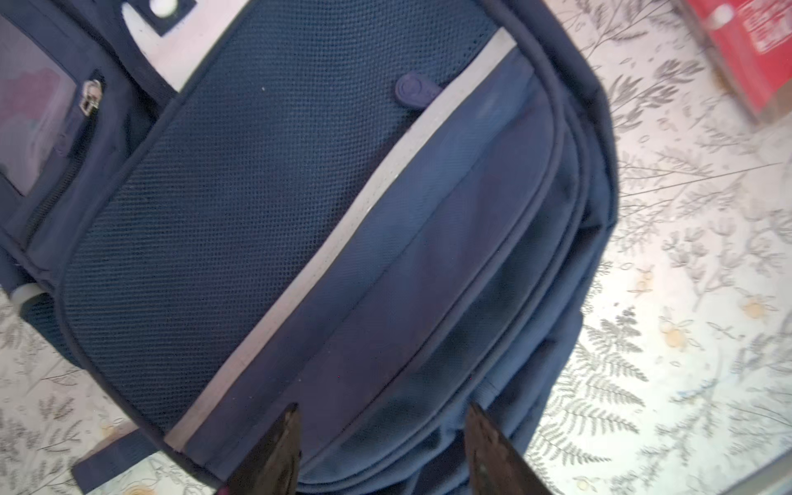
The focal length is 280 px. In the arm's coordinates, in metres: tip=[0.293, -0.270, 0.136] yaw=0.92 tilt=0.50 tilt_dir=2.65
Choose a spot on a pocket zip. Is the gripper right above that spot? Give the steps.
Pocket zip: pixel (72, 145)
Where the gripper would land: (386, 395)
Error right in the image ≈ -0.186 m
Error up in the image ≈ 0.117 m
Image right, in the arm's axes = (cos(yaw), sin(yaw)) = (cos(0.92), sin(0.92)) = (0.606, 0.796)
Image up, in the arm's axes = (-sin(yaw), cos(yaw)) = (-0.796, 0.606)
Move = error right × image right + error up × image up = -0.186 × (0.606, 0.796) + 0.117 × (-0.796, 0.606) = (-0.206, -0.077) m
Target = tip + move = (0.293, -0.270) + (-0.206, -0.077) = (0.087, -0.347) m
Length of the move = √((-0.206)² + (-0.077)²) = 0.220 m
Lined up (within 0.02 m)? 0.220 ≥ 0.02, so no
